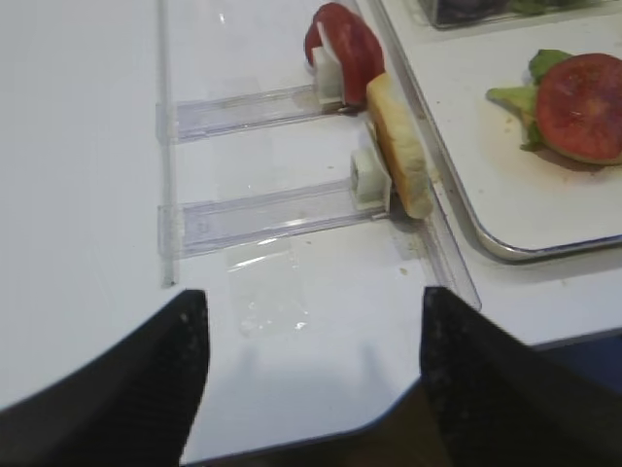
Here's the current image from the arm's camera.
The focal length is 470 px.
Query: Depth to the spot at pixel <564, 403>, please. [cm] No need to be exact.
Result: 7 cm
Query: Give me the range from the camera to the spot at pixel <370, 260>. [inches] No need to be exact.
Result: 12 in
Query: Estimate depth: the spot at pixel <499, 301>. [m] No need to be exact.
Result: 0.29 m
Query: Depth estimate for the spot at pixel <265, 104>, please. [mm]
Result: 388 mm
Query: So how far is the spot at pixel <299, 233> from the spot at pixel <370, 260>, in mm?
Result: 51 mm
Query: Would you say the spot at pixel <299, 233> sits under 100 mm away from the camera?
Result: no
